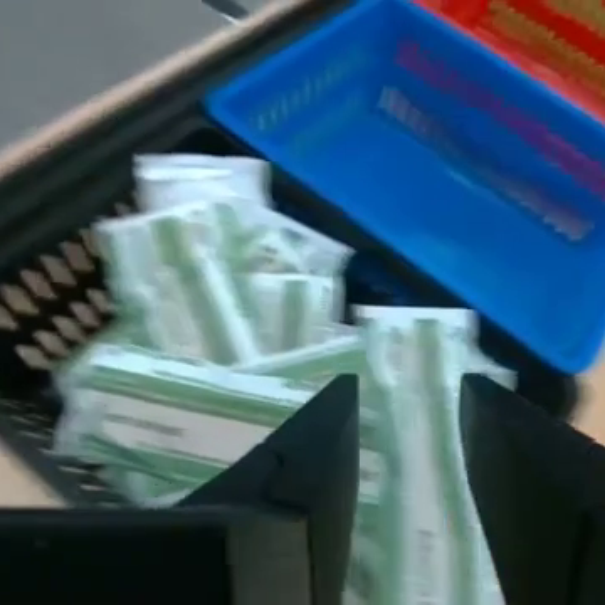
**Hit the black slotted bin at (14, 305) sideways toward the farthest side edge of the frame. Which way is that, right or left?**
right

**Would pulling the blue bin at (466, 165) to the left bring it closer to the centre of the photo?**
yes

